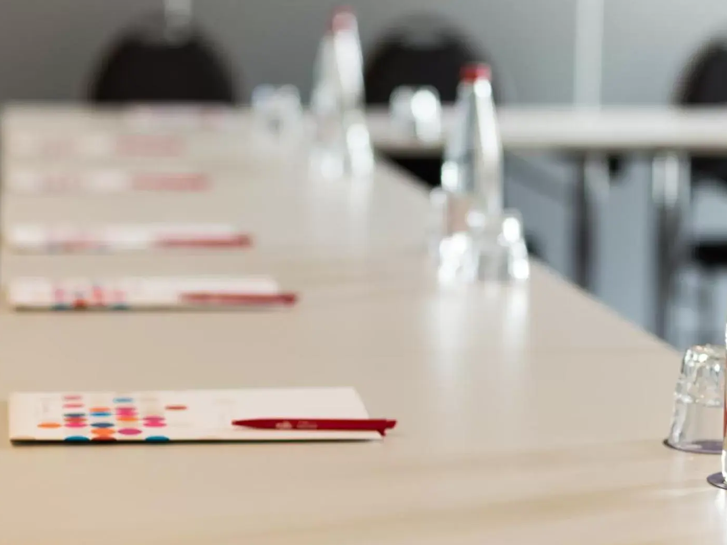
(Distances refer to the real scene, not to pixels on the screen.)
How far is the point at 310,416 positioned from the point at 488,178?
4.91ft

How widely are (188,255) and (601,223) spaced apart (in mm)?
5780

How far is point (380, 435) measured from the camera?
2.03 metres

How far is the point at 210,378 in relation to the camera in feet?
7.66

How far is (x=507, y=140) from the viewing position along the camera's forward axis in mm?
6715

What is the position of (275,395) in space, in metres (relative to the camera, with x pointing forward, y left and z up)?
(2.21, 0.08, -0.11)

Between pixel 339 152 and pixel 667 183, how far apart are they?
2609mm

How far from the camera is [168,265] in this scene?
11.1 feet

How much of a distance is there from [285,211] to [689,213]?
4.83 metres

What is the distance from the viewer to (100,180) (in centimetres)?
489

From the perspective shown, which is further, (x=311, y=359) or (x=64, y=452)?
(x=311, y=359)

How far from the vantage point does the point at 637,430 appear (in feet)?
6.83

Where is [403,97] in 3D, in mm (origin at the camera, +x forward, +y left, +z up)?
(7402, -122, 538)

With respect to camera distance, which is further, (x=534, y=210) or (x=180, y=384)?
(x=534, y=210)

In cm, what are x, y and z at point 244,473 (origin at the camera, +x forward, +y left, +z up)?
(187, 9, -16)

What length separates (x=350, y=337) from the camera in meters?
2.66

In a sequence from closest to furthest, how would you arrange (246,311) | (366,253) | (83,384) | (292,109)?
(83,384) → (246,311) → (366,253) → (292,109)

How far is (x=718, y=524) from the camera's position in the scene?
5.52 ft

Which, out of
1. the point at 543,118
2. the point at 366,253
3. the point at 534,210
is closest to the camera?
the point at 366,253

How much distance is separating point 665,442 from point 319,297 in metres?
1.08

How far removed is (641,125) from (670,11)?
193 cm

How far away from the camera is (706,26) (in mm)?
9142

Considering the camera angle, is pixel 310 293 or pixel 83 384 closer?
pixel 83 384
